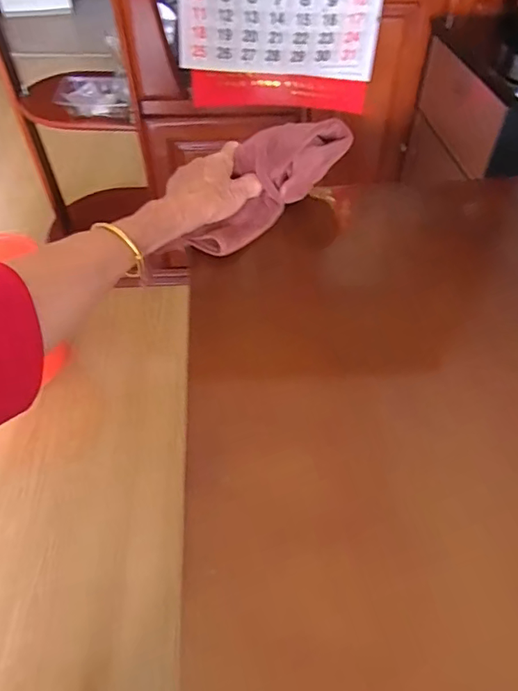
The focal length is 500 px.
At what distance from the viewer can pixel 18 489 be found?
42.18 inches

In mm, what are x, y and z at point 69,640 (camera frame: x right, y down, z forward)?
(-334, 516, 957)

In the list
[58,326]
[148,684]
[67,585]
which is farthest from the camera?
[67,585]

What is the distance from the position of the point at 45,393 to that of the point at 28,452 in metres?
0.136

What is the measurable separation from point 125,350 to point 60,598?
0.557 meters

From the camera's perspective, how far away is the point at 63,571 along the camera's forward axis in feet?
3.341

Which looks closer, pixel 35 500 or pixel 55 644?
pixel 55 644

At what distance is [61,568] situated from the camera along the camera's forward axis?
102.0 centimetres

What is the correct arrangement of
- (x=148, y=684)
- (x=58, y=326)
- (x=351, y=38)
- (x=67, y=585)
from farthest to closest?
(x=67, y=585) → (x=148, y=684) → (x=351, y=38) → (x=58, y=326)

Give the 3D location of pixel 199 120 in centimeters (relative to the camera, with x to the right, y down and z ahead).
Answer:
(-13.8, -52.4, 109.9)

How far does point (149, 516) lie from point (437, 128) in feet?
3.479

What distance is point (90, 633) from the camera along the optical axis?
38.11 inches

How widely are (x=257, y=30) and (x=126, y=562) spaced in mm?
1062

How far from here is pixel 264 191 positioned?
20.06 inches

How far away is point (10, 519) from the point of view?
104.4cm

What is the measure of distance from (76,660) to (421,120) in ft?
4.147

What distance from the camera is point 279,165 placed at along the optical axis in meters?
0.489

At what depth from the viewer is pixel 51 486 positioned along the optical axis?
42.87 inches

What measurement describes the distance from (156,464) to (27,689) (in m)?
0.426

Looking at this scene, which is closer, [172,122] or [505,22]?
[505,22]

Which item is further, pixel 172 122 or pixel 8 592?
pixel 172 122

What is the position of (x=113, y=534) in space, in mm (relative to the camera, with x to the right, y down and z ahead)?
(-294, 377, 1068)

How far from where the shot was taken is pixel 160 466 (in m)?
1.163
